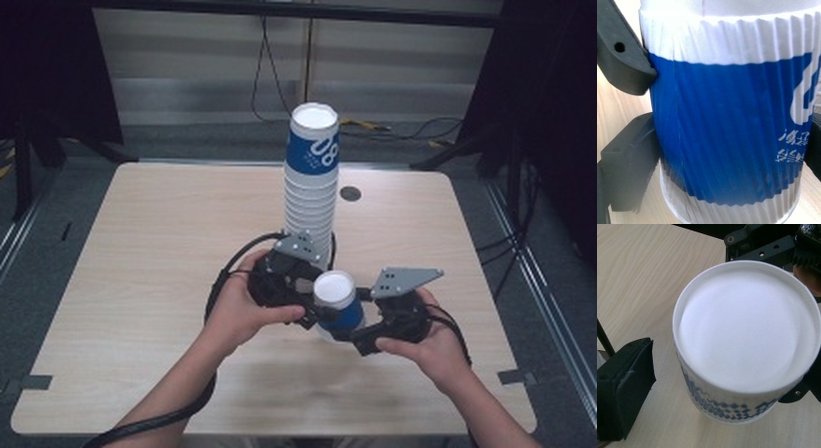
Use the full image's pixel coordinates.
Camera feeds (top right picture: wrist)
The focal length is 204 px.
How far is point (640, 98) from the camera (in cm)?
25.9
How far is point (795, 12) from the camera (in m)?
0.049
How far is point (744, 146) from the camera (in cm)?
6.1
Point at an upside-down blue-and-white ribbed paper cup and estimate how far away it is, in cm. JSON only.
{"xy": [729, 117], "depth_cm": 5.7}
